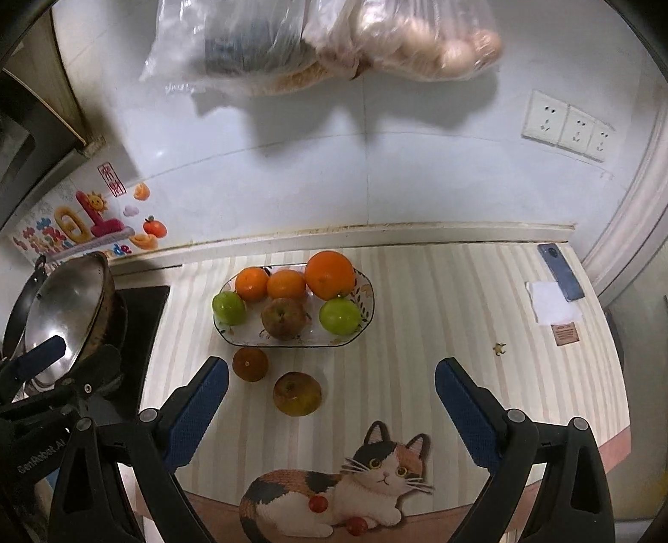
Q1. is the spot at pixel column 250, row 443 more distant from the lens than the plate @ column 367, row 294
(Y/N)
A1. N.

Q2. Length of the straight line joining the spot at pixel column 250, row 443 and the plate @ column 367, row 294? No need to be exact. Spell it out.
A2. Thirty centimetres.

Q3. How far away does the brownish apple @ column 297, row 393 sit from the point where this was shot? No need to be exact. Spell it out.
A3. Thirty-one centimetres.

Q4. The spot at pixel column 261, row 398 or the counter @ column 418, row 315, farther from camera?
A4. The counter @ column 418, row 315.

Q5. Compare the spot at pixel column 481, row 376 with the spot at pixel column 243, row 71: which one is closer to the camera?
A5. The spot at pixel column 243, row 71.

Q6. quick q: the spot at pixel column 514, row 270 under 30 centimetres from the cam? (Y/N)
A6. N.

